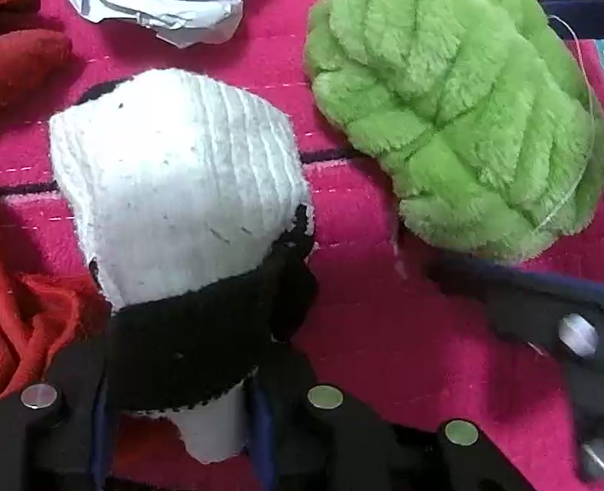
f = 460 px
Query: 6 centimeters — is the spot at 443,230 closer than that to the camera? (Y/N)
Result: N.
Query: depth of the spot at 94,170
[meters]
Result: 0.073 meters.
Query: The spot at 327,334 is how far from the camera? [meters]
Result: 0.135 meters.
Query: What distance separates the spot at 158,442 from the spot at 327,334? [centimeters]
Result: 5.7 centimeters.
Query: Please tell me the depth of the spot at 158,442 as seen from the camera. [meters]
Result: 0.118 meters.
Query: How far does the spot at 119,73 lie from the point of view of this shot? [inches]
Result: 5.1 inches.
